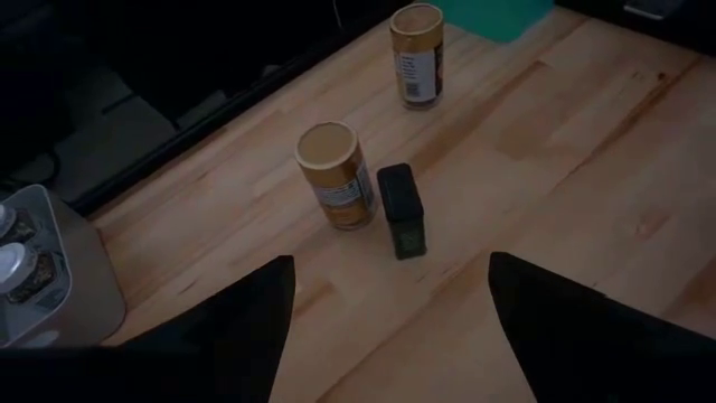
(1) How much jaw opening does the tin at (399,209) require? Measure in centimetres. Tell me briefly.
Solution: The tin at (399,209): about 3.2 cm.
